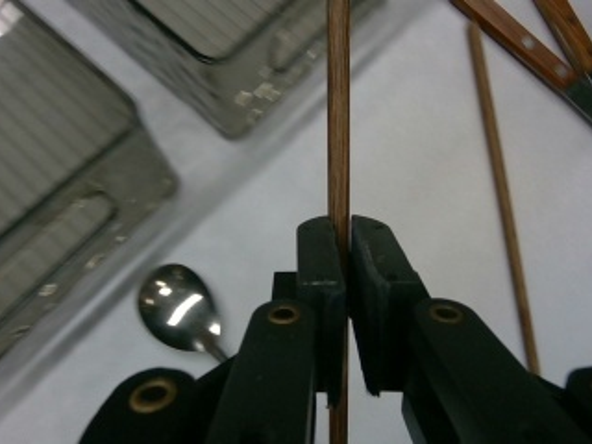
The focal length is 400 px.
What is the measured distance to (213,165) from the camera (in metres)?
0.23

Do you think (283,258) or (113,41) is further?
(113,41)

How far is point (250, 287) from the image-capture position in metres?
0.22

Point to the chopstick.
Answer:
[339,111]

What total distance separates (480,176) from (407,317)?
7.62 inches

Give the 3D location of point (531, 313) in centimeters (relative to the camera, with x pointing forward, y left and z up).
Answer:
(21.7, -13.1, -5.1)

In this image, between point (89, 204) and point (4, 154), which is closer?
point (89, 204)

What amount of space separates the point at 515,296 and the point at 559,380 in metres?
0.05

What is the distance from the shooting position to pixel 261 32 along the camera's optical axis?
0.562 ft

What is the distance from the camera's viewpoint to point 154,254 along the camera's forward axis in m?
0.22

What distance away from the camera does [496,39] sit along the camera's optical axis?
260 mm

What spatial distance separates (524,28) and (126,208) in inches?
10.33

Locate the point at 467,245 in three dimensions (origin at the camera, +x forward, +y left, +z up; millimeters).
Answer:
(226, -98, -13)

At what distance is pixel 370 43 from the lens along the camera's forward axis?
0.26 metres

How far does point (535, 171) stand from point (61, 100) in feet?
0.94

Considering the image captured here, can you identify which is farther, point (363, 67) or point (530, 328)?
point (363, 67)

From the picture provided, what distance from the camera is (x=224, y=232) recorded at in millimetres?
225

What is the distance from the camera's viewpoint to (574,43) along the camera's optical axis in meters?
0.25
